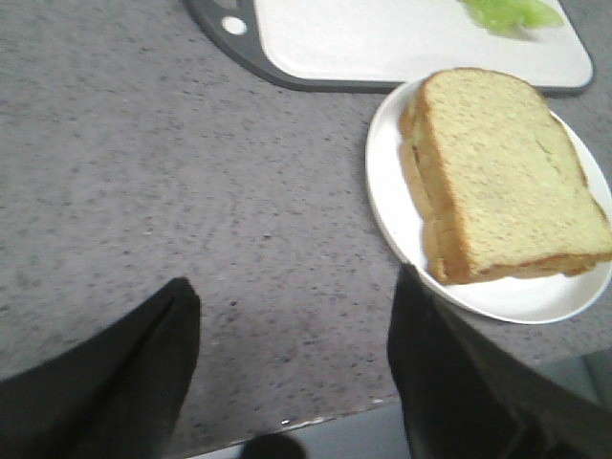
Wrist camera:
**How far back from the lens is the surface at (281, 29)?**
0.330 m

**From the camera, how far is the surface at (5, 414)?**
0.061 m

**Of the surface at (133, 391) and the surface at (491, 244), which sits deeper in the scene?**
The surface at (491, 244)

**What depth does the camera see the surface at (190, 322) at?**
0.108 m

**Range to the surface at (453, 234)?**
0.253 m

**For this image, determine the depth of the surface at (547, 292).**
0.293 m

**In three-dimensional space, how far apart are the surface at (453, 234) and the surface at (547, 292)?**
0.089 m

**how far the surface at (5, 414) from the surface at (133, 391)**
0.022 m

